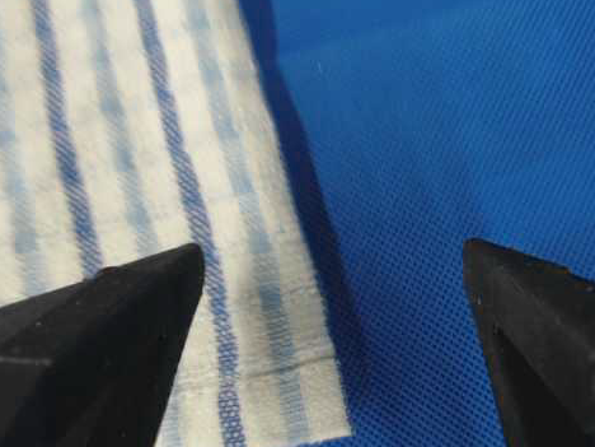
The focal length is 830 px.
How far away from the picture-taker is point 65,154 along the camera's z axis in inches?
7.71

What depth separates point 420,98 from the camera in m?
0.193

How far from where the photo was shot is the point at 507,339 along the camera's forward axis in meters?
0.139

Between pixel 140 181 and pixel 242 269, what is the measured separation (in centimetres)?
3.2

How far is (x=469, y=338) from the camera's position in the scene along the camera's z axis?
0.593 ft

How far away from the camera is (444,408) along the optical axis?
17.9 centimetres

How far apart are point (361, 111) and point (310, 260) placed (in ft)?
0.122

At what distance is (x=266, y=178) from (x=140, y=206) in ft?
0.097

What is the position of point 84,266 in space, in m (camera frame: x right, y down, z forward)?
(-0.048, 0.010, 0.191)

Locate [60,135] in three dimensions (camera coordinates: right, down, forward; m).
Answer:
(-0.056, -0.021, 0.197)

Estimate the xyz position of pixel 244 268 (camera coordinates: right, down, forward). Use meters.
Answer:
(-0.012, 0.010, 0.185)

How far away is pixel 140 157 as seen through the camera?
0.194 meters

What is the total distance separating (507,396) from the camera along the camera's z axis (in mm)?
136

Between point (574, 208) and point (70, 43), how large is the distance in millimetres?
124

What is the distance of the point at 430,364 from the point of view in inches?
7.13

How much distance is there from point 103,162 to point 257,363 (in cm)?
5.9

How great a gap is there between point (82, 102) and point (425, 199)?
84mm

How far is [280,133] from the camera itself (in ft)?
0.637
